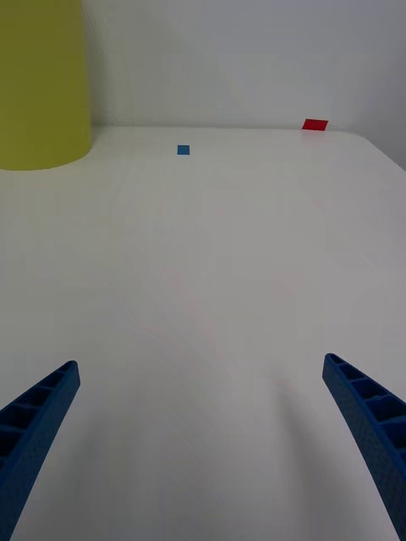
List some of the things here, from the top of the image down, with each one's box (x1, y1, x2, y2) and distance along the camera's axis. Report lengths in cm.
- yellow cylinder: [0, 0, 91, 170], 40.2 cm
- red square: [302, 119, 328, 131], 61.4 cm
- blue square: [178, 145, 190, 156], 51.5 cm

